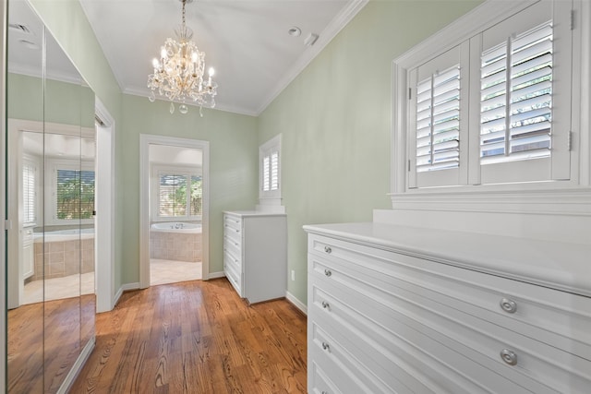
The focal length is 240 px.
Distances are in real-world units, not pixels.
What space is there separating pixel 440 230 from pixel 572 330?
2.35 ft

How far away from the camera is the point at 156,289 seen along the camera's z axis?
3.28 meters

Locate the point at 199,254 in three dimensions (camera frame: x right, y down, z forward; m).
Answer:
(-2.01, 1.20, 4.99)

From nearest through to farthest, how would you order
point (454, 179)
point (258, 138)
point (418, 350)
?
1. point (418, 350)
2. point (454, 179)
3. point (258, 138)

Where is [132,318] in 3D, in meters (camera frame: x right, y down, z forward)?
(-1.70, 1.27, 2.47)

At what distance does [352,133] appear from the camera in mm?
1925

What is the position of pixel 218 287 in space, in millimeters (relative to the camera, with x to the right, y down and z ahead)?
(-1092, 1282, 3365)

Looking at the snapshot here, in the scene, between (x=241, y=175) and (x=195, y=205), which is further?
(x=195, y=205)

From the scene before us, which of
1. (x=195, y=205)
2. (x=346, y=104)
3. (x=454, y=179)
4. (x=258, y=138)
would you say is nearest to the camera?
(x=454, y=179)

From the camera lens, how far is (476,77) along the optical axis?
1104 millimetres

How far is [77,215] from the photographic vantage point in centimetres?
169

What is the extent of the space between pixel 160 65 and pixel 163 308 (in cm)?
252

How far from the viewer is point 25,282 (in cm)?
117

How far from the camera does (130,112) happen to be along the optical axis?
3.25m

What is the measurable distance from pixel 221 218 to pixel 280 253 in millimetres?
1347

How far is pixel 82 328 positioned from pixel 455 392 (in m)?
2.39

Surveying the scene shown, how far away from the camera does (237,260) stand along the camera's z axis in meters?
2.99

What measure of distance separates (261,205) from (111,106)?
7.36 ft

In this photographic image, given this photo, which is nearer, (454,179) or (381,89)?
(454,179)

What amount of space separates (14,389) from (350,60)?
2.77 meters

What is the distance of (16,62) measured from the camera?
1.07m

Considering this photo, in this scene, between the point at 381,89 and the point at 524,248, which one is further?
the point at 381,89

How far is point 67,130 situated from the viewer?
1548mm
